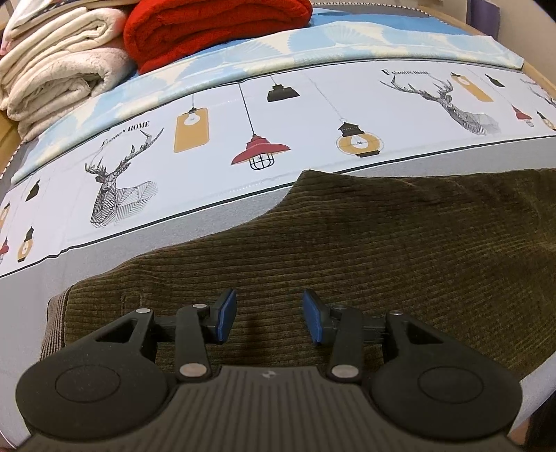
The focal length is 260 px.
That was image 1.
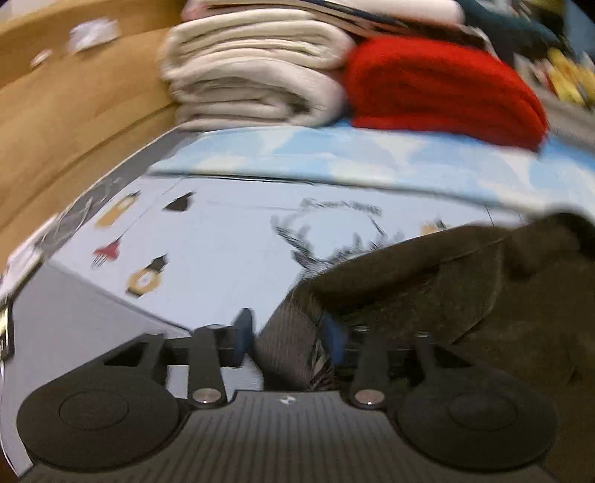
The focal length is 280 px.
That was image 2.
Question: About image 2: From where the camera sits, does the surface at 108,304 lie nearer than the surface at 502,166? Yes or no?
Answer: Yes

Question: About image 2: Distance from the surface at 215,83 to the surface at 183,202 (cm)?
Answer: 38.7 centimeters

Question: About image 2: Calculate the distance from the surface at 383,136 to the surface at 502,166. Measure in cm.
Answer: About 30.5 centimeters apart.

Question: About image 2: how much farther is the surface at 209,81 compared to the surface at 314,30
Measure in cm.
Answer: Around 13.2 centimeters, I think.

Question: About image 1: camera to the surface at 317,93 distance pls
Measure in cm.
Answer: Roughly 40.0 centimeters.

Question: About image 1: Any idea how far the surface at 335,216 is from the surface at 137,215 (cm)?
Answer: Looks like 24.7 centimeters.

